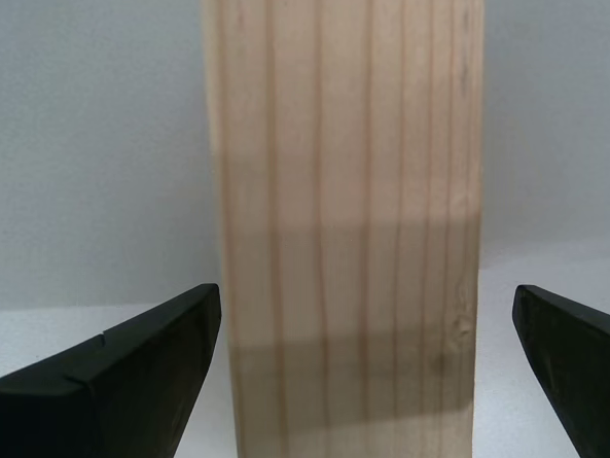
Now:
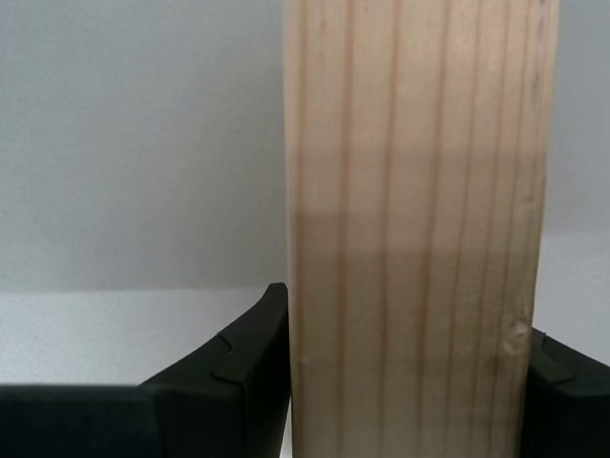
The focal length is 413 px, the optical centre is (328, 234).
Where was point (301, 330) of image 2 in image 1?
[238, 336]
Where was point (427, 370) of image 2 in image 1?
[371, 374]
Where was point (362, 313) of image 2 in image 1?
[299, 316]
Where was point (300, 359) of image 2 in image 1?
[239, 366]
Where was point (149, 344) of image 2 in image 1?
hidden
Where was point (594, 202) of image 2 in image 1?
[567, 198]
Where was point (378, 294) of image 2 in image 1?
[314, 297]
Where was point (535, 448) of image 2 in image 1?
on the gripper
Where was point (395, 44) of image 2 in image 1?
[317, 39]
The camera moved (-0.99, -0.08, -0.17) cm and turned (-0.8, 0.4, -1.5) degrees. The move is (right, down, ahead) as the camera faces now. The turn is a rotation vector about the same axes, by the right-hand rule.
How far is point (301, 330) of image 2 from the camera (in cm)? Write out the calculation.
Same point in image 1: (238, 336)
Lens distortion: small
Corrected for the turn = (238, 336) rotated by (0.8, -0.4, 1.5) degrees = (233, 328)
Disparity in x = 233 - 301 = -68 px
Pixels from centre = 233 - 328 = -95 px
Depth = (focal length * move right - pixels from centre * move ahead) / disparity = (413 * (-0.99) - (-95) * (-0.17)) / (-68) = (-408.87 - 16.15) / (-68) = -425.02 / (-68) = 6.3 cm
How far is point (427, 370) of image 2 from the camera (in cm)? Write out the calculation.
Same point in image 1: (371, 374)
Lens distortion: small
Corrected for the turn = (371, 374) rotated by (0.8, -0.4, 1.5) degrees = (364, 369)
Disparity in x = 364 - 427 = -63 px
Pixels from centre = 364 - 328 = 36 px
Depth = (focal length * move right - pixels from centre * move ahead) / disparity = (413 * (-0.99) - 36 * (-0.17)) / (-63) = (-408.87 - (-6.12)) / (-63) = -402.75 / (-63) = 6.4 cm
